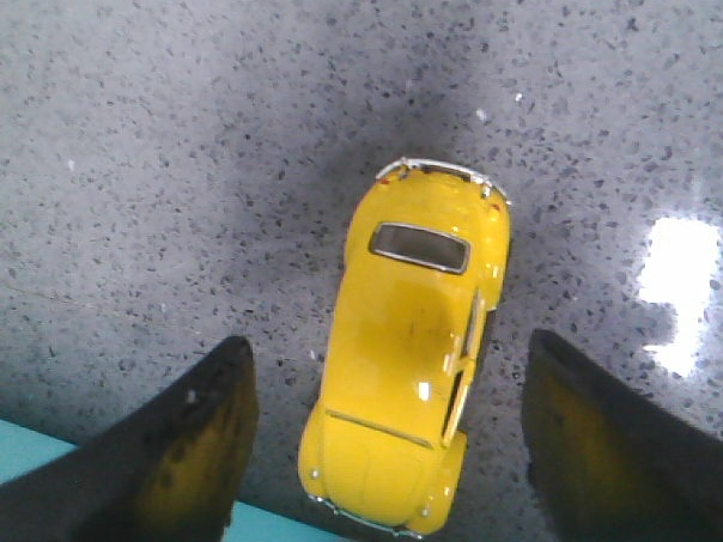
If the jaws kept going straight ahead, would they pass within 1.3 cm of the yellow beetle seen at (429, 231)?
no
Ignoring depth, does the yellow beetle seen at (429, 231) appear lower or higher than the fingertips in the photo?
higher
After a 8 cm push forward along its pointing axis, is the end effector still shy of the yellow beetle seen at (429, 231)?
no
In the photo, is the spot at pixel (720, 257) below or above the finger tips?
above
